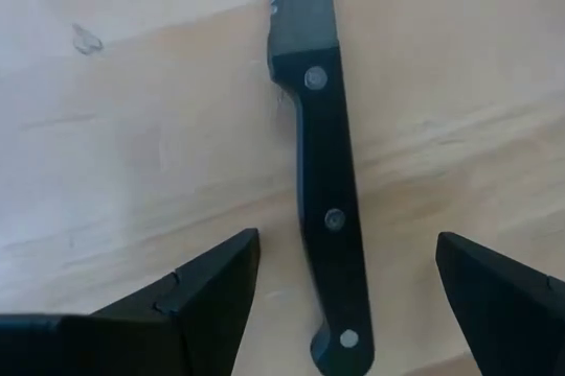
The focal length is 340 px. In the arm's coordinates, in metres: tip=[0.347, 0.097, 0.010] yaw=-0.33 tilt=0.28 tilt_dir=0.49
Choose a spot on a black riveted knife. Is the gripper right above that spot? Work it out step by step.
Black riveted knife: at (329, 209)
Spot straight below the gripper: (346, 250)
Gap right in the picture ≈ -0.009 m
Gap up in the picture ≈ 0.017 m
Picture right, in the arm's axes = (cos(yaw), sin(yaw)) = (cos(-0.33), sin(-0.33)) = (0.946, -0.324)
Picture up, in the arm's axes = (-sin(yaw), cos(yaw)) = (0.324, 0.946)
Move = gap right × picture right + gap up × picture up = -0.009 × (0.946, -0.324) + 0.017 × (0.324, 0.946) = (-0.003, 0.019) m
Target = tip + move = (0.347, 0.097) + (-0.003, 0.019) = (0.344, 0.116) m
Length of the move = √((-0.003)² + 0.019²) = 0.019 m
Lined up (within 0.02 m)? 0.019 < 0.02, so yes
